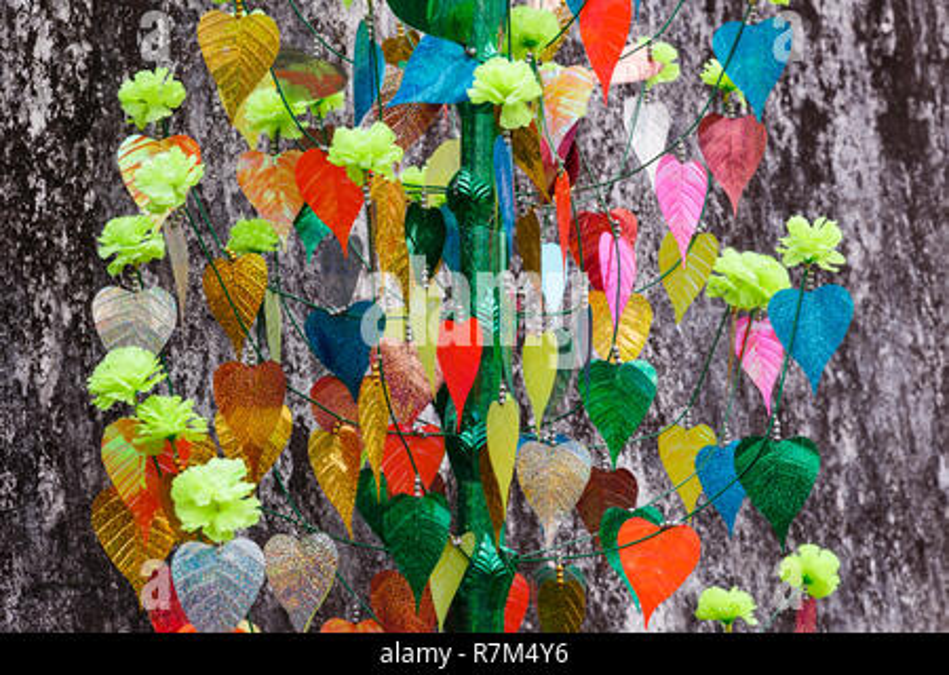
distance the pink leaf ornament seen at (682,197) and the glittery leaf seen at (391,230)
Approx. 0.8 ft.

Is the glittery leaf seen at (391,230) more distant from the camera than 2 ft? Write 1 for yes and 0 for no.
1

Range to pixel (327,458)?
Approx. 4.3 ft.

